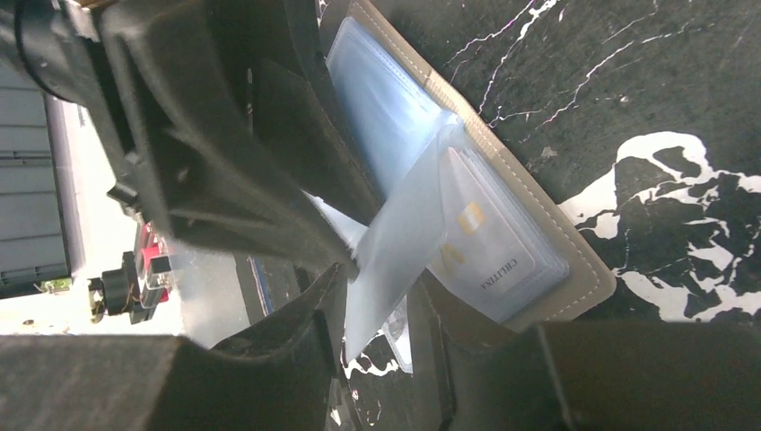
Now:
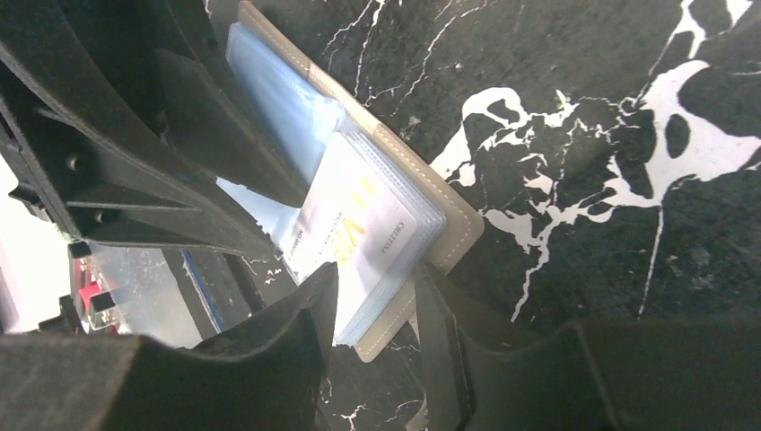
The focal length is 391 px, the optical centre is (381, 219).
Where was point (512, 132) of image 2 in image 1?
[685, 188]
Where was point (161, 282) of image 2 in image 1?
[220, 260]
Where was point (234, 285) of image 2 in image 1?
[294, 280]
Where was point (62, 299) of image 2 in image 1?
[125, 254]
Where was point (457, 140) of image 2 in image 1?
[602, 184]
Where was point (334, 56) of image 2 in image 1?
[461, 66]
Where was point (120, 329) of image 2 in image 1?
[171, 295]
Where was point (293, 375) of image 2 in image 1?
on the gripper
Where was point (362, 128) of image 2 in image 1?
[480, 149]
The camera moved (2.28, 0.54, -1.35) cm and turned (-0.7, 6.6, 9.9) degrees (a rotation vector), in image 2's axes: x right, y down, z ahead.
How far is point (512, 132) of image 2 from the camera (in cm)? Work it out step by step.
In image 1: (685, 188)
Lens distortion: small
Without the rotation = (685, 188) rotated by (0.7, -6.6, -9.9) degrees = (610, 141)
Disparity in x = 610 − 512 = 98 px
Pixels from centre = 610 − 381 = 229 px
Depth = (focal length × move right − pixels from centre × move ahead) ÷ disparity = (391 × 2.28 − 229 × (-1.35)) ÷ 98 = (891.48 − (-309.15)) ÷ 98 = 1200.63 ÷ 98 = 12.3 cm
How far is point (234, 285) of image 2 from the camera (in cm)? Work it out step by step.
In image 1: (294, 280)
Lens distortion: small
Without the rotation = (294, 280) rotated by (0.7, -6.6, -9.9) degrees = (258, 295)
Disparity in x = 258 − 234 = 24 px
Pixels from centre = 258 − 381 = -123 px
Depth = (focal length × move right − pixels from centre × move ahead) ÷ disparity = (391 × 2.28 − (-123) × (-1.35)) ÷ 24 = (891.48 − 166.05) ÷ 24 = 725.43 ÷ 24 = 30.2 cm
